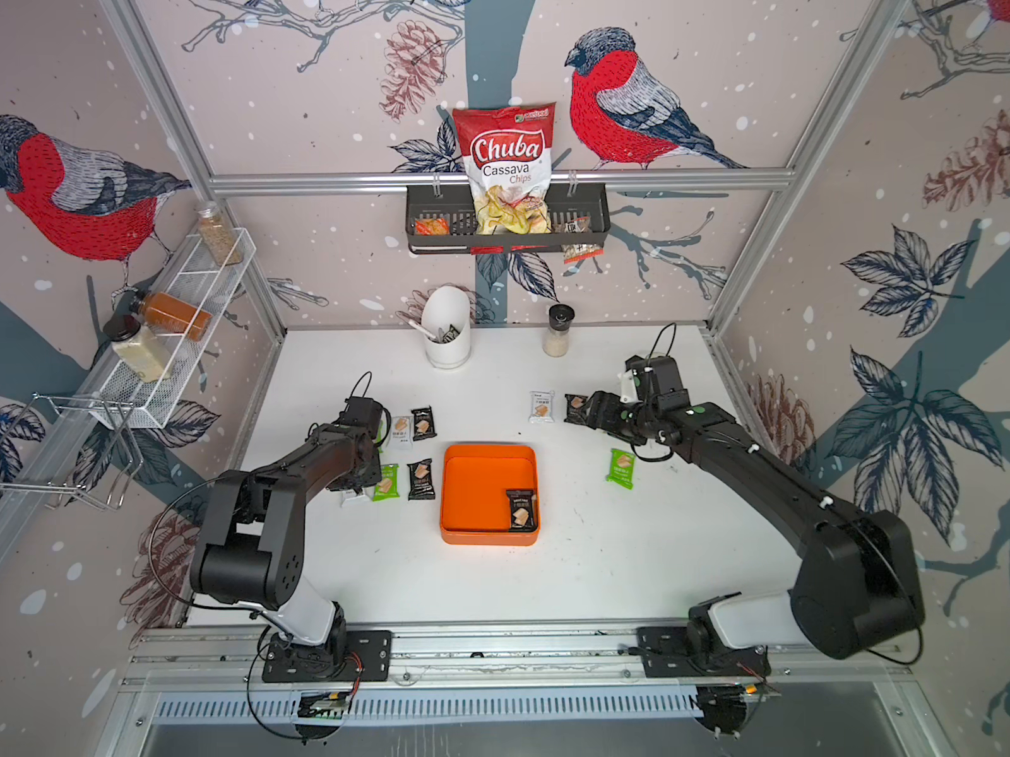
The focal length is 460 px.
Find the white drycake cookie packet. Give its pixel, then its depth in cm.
(543, 401), 105.5 cm
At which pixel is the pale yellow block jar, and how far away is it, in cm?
(134, 342), 65.8 cm
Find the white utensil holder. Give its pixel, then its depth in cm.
(446, 311), 108.6 cm
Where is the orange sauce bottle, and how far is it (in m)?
(165, 310), 0.737 m
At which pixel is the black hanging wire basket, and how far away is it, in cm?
(439, 217), 95.4 cm
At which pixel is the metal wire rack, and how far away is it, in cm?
(67, 448), 59.5 cm
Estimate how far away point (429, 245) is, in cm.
91.3
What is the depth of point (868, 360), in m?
0.791
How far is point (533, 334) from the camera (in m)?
1.197
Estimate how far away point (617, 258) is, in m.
1.147
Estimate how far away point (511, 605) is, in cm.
79.9
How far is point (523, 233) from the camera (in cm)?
88.4
